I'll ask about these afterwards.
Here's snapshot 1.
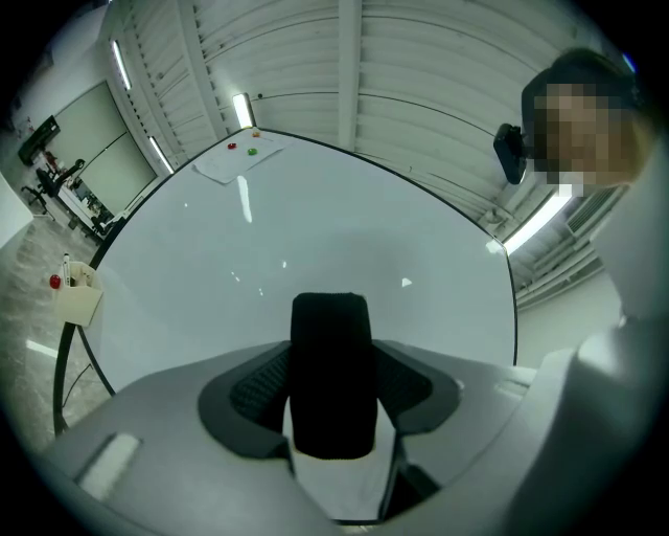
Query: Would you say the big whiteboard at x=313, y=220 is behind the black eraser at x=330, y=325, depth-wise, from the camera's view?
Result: Yes.
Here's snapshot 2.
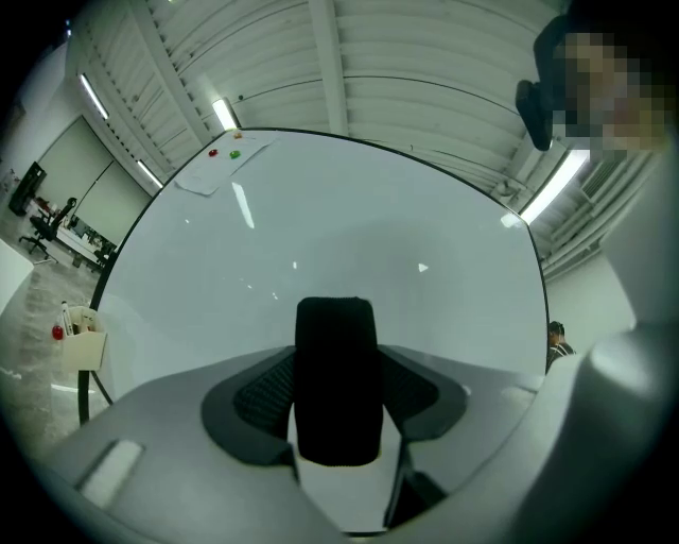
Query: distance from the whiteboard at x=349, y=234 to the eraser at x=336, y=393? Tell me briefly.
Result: About 22 centimetres, straight-line.
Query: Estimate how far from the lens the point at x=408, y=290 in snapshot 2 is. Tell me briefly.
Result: It's 23 centimetres away.
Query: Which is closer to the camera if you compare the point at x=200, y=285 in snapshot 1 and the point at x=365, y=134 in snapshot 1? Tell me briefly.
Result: The point at x=200, y=285 in snapshot 1 is closer.
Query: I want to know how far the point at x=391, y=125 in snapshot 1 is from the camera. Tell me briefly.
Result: Around 104 centimetres.
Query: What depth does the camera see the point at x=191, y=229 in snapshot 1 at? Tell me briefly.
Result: The point at x=191, y=229 in snapshot 1 sits about 25 centimetres away.
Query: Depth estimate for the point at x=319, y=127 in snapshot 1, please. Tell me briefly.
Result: It's about 126 centimetres away.
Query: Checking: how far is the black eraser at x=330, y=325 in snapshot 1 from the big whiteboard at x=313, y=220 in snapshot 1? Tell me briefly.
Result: approx 25 centimetres
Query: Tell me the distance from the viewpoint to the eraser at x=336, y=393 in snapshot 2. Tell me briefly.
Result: About 8 centimetres.
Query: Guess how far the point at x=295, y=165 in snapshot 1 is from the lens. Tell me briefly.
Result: Somewhere near 37 centimetres.
